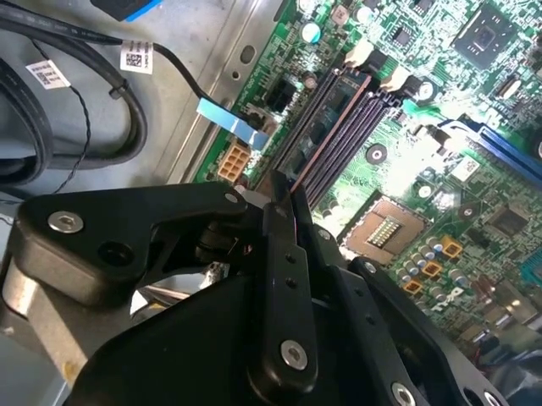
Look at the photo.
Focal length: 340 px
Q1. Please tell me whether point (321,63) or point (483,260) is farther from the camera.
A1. point (483,260)

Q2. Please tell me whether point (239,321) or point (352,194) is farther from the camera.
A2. point (352,194)

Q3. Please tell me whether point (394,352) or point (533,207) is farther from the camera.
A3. point (533,207)

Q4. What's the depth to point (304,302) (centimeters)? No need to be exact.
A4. 8

